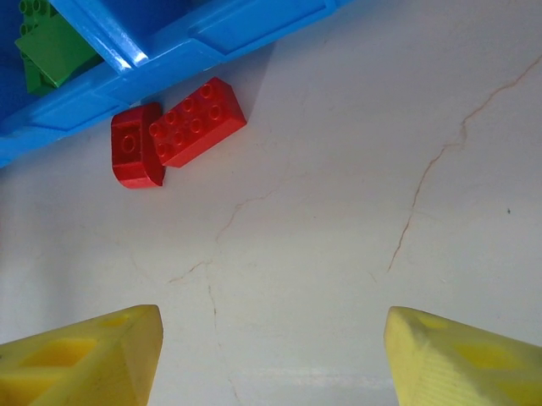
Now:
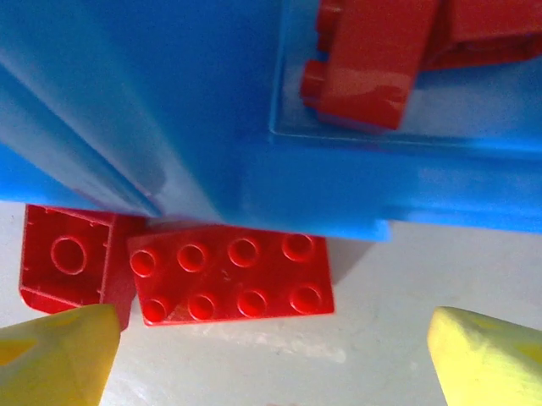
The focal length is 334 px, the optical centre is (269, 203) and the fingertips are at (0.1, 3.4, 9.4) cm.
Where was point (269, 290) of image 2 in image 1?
[201, 115]
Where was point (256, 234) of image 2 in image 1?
[190, 94]
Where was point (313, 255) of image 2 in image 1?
[213, 91]
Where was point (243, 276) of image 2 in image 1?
[190, 115]
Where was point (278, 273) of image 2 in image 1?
[203, 107]
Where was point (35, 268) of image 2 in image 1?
[116, 155]
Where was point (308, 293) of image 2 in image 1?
[215, 109]
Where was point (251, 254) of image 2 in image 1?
[190, 103]
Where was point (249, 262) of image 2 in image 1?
[190, 107]
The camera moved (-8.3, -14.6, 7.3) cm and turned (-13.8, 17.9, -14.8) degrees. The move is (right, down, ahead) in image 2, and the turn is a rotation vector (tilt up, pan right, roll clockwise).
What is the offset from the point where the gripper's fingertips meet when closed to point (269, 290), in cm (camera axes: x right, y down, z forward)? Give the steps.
In image 1: (201, 115)
Lens distortion: small
Without the rotation = (201, 115) rotated by (13.8, -17.9, 14.8) degrees = (110, -30)
Parallax in y = -30 - 290 = -320 px
Pixels from centre = -30 - 203 = -233 px
Depth = (focal length × move down - pixels from centre × move ahead) / parallax = (334 × (-14.6) - (-233) × 7.3) / (-320) = (-4876.4 - (-1700.9)) / (-320) = -3175.5 / (-320) = 9.9 cm
Right of the camera = (x - centre x) × depth / focal length = (269 - 269) × 9.9 / 334 = 0.0 cm
Down from the camera = (y - centre y) × depth / focal length = (290 - 203) × 9.9 / 334 = 2.6 cm
From the fingertips = (right, down, depth) - fingertips = (0.0, 2.6, 9.9) - (0.1, 3.4, 9.4) = (-0.1, -0.8, 0.5) cm
Would closing now pinch that exact spot? maybe
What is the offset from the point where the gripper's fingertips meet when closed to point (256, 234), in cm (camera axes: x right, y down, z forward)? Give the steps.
In image 1: (190, 94)
Lens distortion: small
Without the rotation = (190, 94) rotated by (13.8, -17.9, 14.8) degrees = (101, -65)
Parallax in y = -65 - 234 = -299 px
Pixels from centre = -65 - 203 = -268 px
Depth = (focal length × move down - pixels from centre × move ahead) / parallax = (334 × (-14.6) - (-268) × 7.3) / (-299) = (-4876.4 - (-1956.4)) / (-299) = -2920 / (-299) = 9.8 cm
Right of the camera = (x - centre x) × depth / focal length = (256 - 269) × 9.8 / 334 = -0.4 cm
Down from the camera = (y - centre y) × depth / focal length = (234 - 203) × 9.8 / 334 = 0.9 cm
From the fingertips = (right, down, depth) - fingertips = (-0.4, 0.9, 9.8) - (0.1, 3.4, 9.4) = (-0.5, -2.5, 0.4) cm
Would closing now pinch that exact spot? no
